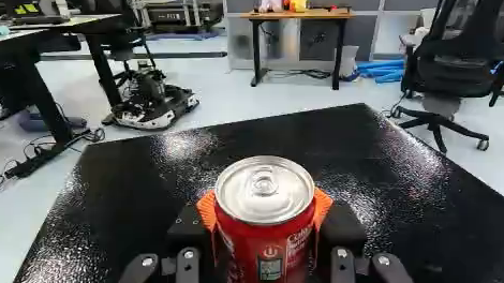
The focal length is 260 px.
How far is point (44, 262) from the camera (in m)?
0.223
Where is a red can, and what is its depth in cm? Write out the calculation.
Position in the image: (264, 192)
Endpoints: (223, 240), (309, 240)
Size in pixels = 309 − 223 = 86 px
True size ≈ 4.6 cm
Depth = focal length × true size / size in pixels = 260 × 4.6 / 86 = 13.9 cm
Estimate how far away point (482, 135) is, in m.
1.689
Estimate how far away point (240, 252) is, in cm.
13.6
